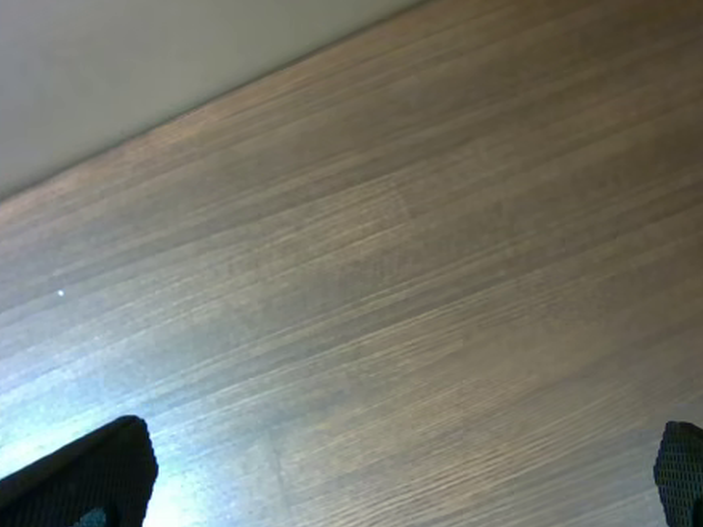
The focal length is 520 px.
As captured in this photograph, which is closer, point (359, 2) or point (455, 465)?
point (455, 465)

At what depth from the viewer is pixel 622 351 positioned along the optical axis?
1.184ft

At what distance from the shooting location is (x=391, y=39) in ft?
1.475

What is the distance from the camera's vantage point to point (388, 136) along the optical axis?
1.418 feet

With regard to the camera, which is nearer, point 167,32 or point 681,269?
point 681,269

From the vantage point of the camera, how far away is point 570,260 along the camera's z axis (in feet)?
1.251

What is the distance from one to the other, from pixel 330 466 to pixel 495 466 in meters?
0.120

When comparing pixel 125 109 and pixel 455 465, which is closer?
pixel 455 465

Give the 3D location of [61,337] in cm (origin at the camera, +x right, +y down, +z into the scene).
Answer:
(-23.8, 6.1, 45.6)

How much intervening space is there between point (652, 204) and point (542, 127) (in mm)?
105

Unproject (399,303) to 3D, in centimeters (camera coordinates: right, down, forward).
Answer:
(3.8, 3.1, 40.2)

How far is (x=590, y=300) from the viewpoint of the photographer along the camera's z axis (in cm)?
37.3

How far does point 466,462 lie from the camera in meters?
0.369

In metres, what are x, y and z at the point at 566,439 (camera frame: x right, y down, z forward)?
(0.153, 0.126, 0.358)

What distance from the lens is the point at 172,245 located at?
452mm

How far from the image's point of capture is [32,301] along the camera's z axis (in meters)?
0.468

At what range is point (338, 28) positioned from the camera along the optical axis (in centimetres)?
44.7

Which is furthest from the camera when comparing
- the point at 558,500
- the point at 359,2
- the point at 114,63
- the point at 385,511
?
the point at 359,2

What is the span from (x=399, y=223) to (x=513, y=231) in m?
0.090

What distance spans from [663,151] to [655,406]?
19.6 centimetres

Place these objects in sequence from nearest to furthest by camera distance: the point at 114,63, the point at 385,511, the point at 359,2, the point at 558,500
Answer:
the point at 558,500, the point at 385,511, the point at 114,63, the point at 359,2

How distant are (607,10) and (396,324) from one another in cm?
32.0

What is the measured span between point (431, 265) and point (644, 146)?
194mm
